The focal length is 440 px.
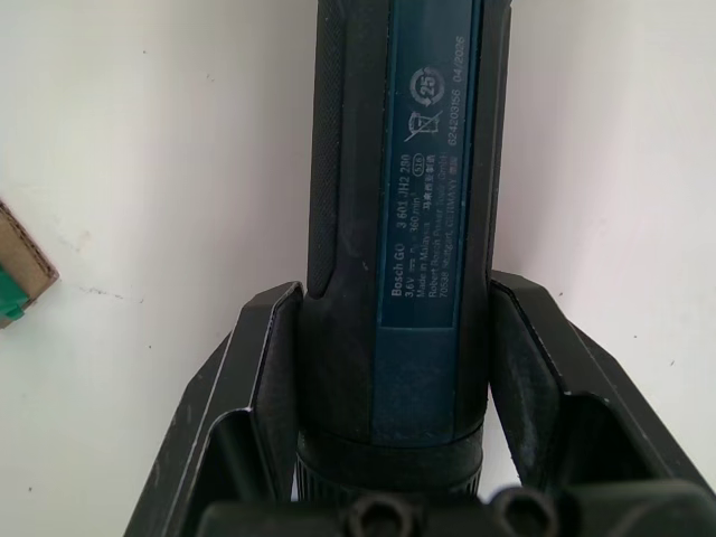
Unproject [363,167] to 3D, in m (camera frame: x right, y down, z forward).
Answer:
(0.001, -0.016, 0.071)

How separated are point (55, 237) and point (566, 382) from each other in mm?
121

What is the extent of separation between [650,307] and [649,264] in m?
0.011

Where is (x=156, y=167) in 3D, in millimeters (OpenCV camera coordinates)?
(-50, -24, 108)

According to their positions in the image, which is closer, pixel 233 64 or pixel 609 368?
pixel 609 368

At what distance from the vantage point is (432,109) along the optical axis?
6.9 centimetres

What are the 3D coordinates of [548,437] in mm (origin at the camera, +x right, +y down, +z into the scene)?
(28, 25, 64)

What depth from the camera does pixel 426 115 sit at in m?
0.069

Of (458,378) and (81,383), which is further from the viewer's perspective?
(81,383)

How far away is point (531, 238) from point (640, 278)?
0.092 ft

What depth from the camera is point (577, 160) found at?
0.100m

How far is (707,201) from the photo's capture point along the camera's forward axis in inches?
3.94

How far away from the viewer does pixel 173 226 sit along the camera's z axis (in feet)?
0.360

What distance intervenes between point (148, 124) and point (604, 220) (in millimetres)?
113

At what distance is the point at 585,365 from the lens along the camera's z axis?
63mm

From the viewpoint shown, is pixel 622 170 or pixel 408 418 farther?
pixel 622 170

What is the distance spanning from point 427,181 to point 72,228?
0.094 meters

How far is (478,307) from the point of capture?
0.255 feet

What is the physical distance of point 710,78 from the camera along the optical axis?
96 millimetres

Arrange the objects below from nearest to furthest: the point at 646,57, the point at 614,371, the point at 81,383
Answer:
the point at 614,371, the point at 646,57, the point at 81,383

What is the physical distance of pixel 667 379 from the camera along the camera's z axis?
0.352 ft

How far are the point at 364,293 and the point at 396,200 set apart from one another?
0.016 metres

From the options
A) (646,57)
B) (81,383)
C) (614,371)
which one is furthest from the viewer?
(81,383)
